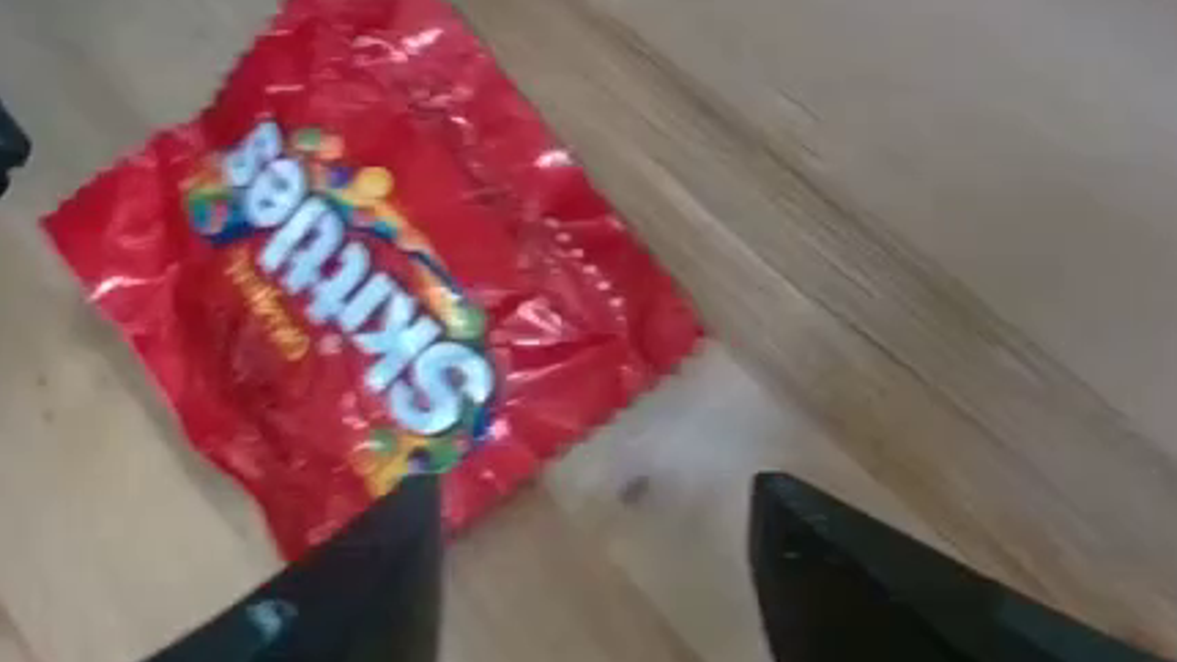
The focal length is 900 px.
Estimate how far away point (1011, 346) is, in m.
0.11
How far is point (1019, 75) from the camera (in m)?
0.11
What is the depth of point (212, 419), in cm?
14.2
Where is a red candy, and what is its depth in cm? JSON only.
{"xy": [370, 277], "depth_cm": 13.1}
